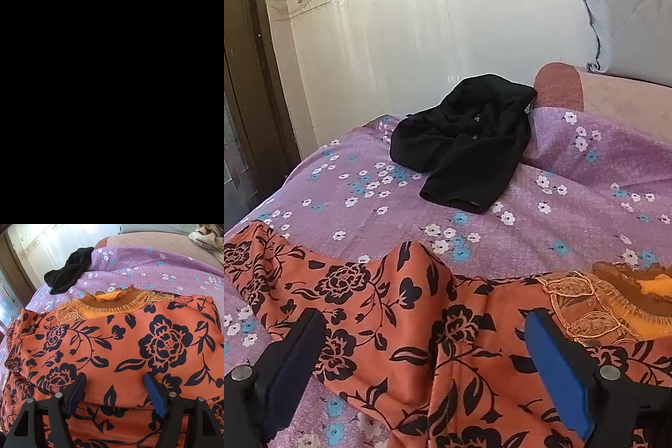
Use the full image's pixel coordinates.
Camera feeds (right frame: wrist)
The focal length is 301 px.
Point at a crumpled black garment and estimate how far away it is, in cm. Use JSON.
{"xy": [468, 144], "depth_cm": 49.4}
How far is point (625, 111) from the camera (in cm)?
43.9
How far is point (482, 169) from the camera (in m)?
0.50
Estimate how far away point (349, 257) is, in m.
0.40
